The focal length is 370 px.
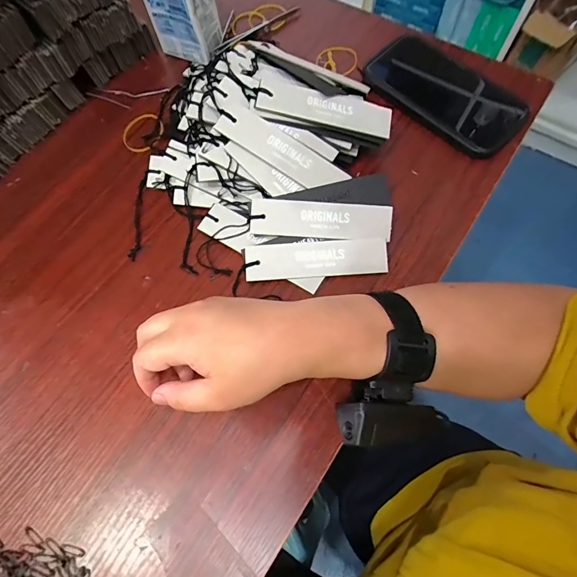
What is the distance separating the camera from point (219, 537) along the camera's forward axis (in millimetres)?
268

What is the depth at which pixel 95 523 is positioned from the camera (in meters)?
0.28

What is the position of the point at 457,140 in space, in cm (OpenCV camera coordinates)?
(17.1, -15.0, 37.4)

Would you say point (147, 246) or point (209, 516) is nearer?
point (209, 516)

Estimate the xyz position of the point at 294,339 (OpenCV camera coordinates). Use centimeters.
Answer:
(0.4, 3.2, 23.3)

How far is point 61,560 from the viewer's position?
26.8 cm

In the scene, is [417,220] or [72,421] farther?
[417,220]

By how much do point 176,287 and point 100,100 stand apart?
0.839 feet

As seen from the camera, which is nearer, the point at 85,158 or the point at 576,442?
the point at 576,442

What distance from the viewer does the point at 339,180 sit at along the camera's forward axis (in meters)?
0.34

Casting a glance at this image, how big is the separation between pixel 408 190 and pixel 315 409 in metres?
0.23

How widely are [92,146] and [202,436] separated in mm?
330

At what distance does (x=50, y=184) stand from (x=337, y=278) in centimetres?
31.9

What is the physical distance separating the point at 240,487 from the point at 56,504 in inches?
5.60

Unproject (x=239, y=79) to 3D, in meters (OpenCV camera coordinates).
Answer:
(-0.045, -0.193, 0.341)

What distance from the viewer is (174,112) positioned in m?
0.38

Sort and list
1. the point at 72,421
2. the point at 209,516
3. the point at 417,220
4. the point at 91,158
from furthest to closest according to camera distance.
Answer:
1. the point at 91,158
2. the point at 417,220
3. the point at 72,421
4. the point at 209,516

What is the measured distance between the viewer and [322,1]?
0.46 m

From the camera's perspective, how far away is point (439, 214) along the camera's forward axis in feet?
1.16

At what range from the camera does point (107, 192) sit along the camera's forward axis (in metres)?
0.38

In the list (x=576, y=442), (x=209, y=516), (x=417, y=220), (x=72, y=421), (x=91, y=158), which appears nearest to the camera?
(x=576, y=442)

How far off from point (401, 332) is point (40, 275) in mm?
334

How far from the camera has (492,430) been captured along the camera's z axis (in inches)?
19.75
